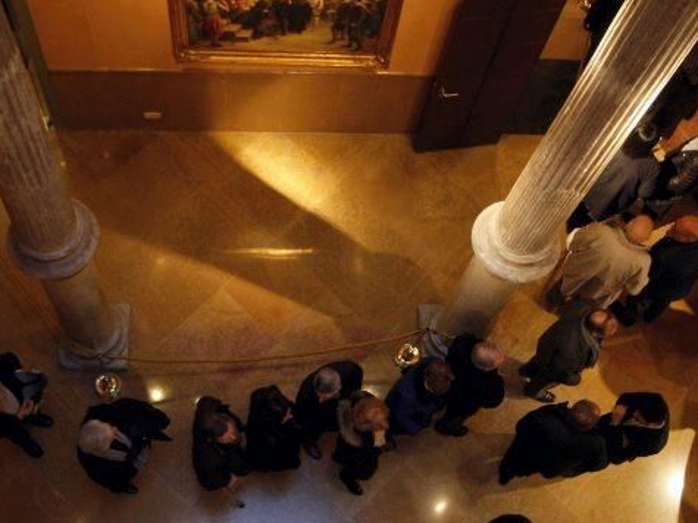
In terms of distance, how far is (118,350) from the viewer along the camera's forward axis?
6523mm

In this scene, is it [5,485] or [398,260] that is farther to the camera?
[398,260]

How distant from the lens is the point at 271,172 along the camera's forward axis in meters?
7.72

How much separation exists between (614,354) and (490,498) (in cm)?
176

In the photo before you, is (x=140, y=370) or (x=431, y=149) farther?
(x=431, y=149)

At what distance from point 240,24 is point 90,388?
3.15m

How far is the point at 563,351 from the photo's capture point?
604 centimetres

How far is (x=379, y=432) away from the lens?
5.31 m

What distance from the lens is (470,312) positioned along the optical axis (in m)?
6.39

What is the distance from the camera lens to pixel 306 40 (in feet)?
22.4

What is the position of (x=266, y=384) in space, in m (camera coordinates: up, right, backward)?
(-0.99, -0.67, -6.64)

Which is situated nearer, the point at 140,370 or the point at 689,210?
the point at 140,370

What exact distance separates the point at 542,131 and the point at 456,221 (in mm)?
1485

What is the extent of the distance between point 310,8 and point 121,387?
3.36 meters

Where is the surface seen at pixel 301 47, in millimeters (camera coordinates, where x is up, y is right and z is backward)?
(1798, -397, -6905)

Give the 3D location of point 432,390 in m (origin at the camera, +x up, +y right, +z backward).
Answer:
(-0.84, 0.55, -5.44)

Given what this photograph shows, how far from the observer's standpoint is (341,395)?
18.8 feet

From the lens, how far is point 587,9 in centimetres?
830

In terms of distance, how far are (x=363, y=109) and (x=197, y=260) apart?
6.97ft

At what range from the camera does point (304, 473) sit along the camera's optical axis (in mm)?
6299

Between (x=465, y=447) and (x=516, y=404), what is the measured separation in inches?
23.2
